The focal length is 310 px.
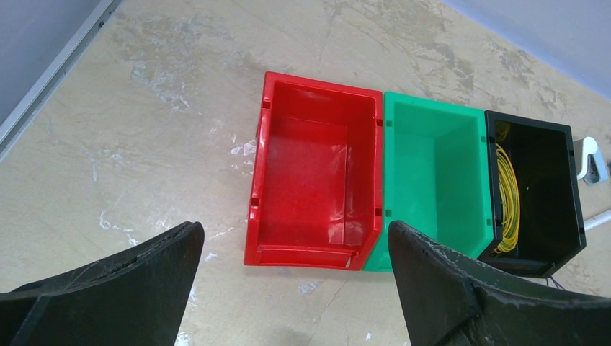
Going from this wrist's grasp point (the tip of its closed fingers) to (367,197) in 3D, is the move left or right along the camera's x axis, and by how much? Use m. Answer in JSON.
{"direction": "right", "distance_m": 0.064}

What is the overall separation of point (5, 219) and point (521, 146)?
1.905ft

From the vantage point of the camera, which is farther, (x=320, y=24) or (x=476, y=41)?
(x=476, y=41)

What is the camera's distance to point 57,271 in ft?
0.94

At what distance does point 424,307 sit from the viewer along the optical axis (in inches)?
4.02

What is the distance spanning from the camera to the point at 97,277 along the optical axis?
0.08 m

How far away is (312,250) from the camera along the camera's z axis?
0.976ft

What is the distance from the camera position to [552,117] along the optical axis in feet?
1.54

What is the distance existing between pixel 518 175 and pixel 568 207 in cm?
7.7

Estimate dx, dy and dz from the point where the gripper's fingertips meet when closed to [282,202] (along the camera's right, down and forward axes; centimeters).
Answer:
(-2.3, 0.5, 19.8)

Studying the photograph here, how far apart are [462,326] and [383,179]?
22.1 centimetres

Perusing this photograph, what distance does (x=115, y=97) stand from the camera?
1.077 ft

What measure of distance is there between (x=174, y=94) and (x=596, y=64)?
0.61m

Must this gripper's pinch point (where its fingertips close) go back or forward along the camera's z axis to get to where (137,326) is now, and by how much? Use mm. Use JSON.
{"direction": "back", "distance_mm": 57}

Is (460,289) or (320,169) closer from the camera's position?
(460,289)

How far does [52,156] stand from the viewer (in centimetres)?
30.3

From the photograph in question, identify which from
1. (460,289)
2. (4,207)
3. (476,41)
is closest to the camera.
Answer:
(460,289)

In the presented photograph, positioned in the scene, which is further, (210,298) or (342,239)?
(342,239)

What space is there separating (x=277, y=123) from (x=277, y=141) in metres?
0.02

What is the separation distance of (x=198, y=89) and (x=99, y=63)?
0.11 m

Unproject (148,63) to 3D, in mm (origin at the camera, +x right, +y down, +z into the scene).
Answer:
(-181, -126, 344)

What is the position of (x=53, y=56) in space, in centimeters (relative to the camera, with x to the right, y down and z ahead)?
(-27.8, -12.9, 33.2)

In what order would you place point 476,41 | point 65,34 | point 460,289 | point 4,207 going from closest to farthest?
point 460,289 → point 4,207 → point 65,34 → point 476,41

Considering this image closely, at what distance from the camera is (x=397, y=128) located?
0.38m

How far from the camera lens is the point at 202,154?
1.107 ft

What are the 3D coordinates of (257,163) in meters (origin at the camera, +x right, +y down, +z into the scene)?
(-0.046, -0.010, 0.269)

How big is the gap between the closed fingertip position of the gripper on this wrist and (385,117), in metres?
0.20
